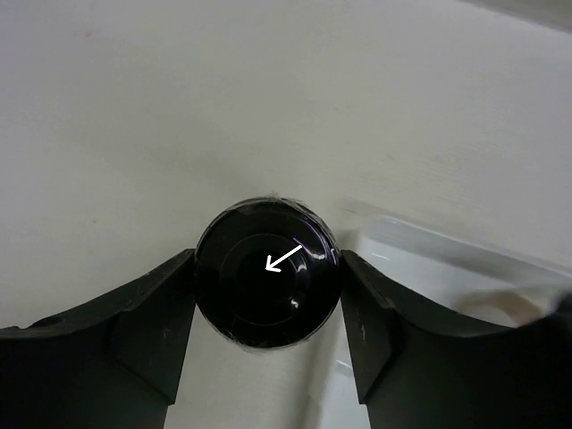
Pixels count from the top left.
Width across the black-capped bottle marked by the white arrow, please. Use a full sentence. The width across the black-capped bottle marked by the white arrow works out to 0.052 m.
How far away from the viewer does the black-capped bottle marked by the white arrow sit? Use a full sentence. Relative to the camera, the black-capped bottle marked by the white arrow sits at a depth of 0.118 m.
